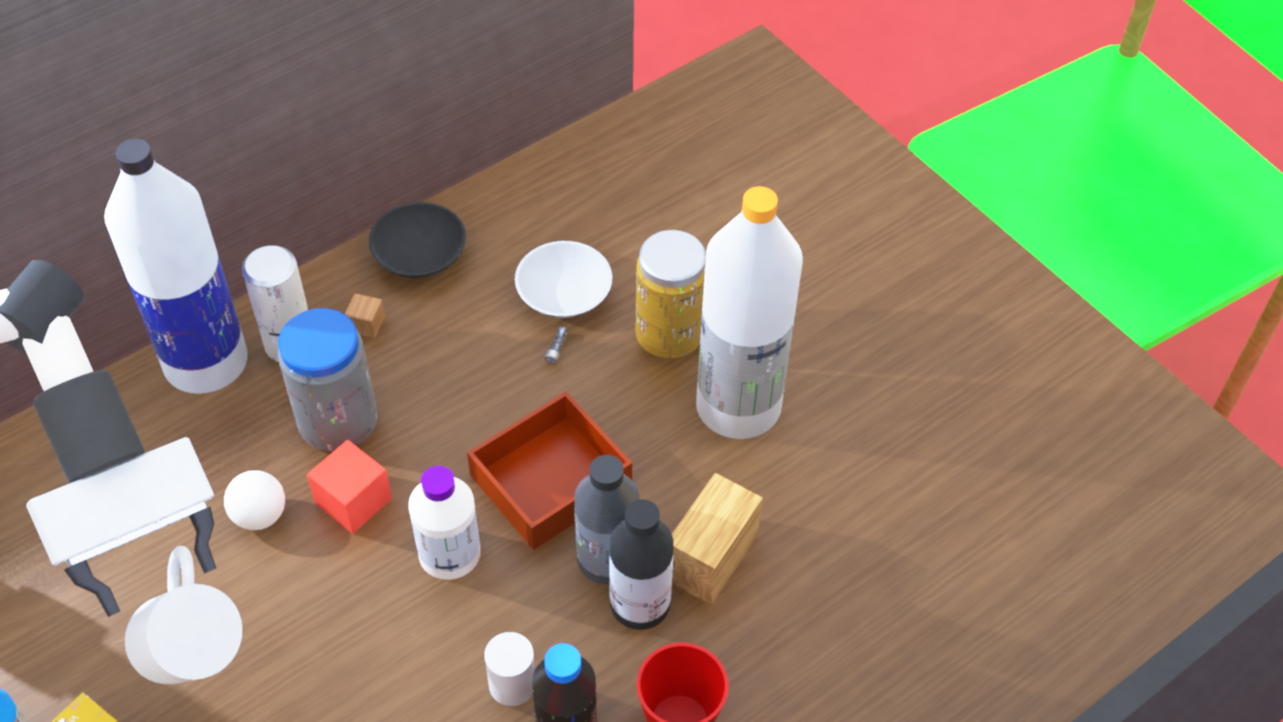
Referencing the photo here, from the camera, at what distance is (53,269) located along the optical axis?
1317 millimetres

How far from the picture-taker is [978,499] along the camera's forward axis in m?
1.583

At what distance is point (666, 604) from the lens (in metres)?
1.481

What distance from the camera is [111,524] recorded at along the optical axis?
130.3 cm

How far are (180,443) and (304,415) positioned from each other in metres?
0.225

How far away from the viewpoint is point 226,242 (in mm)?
2067

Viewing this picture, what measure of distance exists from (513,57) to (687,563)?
37.33 inches

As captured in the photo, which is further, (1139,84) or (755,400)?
(1139,84)

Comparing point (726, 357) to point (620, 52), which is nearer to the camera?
point (726, 357)

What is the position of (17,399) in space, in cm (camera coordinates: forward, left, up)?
(202.0, 78.8, -4.9)

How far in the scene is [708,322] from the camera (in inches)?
59.33

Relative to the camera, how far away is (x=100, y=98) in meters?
1.786

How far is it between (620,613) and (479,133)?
96.1cm

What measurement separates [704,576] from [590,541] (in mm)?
110

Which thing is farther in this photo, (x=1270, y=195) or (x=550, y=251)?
(x=1270, y=195)

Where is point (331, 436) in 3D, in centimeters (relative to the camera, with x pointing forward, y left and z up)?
(157.9, 30.6, -7.5)

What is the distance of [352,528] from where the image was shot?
5.063 ft
